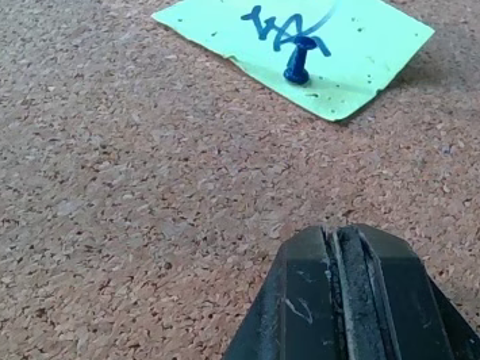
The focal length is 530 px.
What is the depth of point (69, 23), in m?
0.159
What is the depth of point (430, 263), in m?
0.117
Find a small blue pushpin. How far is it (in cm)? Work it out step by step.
Location: (295, 72)
Edge pixels: (294, 83), (305, 37)
Span in the image = sqrt((305 - 294)^2 + (83 - 37)^2) = 47 px
Actual span: about 1.4 cm
Distance from the camera = focal length * actual span / span in the image = 530 * 1.4 / 47 = 15.8 cm
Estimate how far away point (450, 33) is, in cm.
18.8
